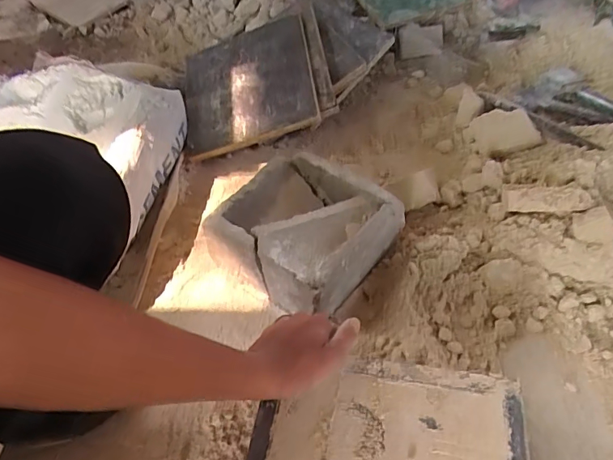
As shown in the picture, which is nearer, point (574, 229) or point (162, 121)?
point (574, 229)

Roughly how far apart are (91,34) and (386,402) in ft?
3.536

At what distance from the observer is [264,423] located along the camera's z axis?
42.5 centimetres

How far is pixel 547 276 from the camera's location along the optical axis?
0.612 m

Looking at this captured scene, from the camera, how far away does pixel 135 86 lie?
30.44 inches

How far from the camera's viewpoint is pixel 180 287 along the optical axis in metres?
0.676

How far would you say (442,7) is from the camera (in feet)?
3.337

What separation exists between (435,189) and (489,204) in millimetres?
85

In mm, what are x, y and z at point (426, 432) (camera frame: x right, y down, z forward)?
(107, 181, 410)

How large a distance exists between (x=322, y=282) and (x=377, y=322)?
0.361 feet

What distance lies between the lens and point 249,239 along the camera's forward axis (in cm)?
58.8

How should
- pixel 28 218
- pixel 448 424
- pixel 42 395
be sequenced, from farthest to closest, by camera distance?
pixel 448 424, pixel 28 218, pixel 42 395

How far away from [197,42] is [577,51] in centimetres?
84.0

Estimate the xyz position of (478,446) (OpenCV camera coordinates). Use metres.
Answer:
(0.150, 0.189, 0.399)

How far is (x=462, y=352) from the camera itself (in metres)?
0.574

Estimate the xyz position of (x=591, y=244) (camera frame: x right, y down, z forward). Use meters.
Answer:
(0.359, 0.019, 0.576)

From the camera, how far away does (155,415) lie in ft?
1.809

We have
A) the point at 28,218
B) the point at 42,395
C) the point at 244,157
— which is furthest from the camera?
the point at 244,157

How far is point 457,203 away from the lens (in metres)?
0.715

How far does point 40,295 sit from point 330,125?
636 millimetres

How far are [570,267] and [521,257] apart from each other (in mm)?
60

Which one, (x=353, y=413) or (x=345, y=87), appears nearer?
(x=353, y=413)

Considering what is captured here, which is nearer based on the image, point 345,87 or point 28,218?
point 28,218
